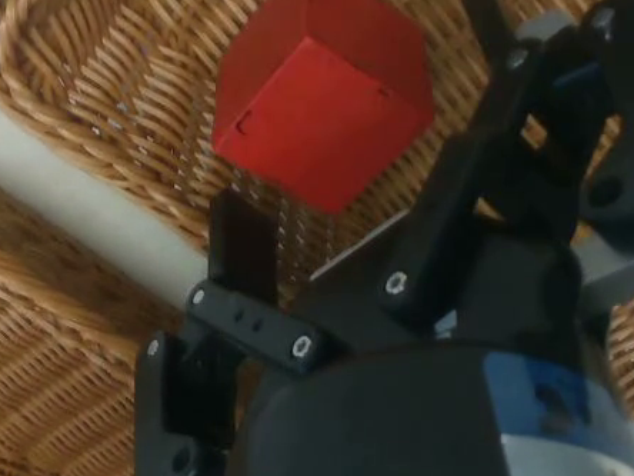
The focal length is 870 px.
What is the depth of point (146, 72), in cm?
29.3
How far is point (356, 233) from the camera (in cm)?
33.7
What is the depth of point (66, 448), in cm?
47.4
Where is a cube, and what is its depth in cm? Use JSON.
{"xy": [321, 100], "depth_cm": 24.3}
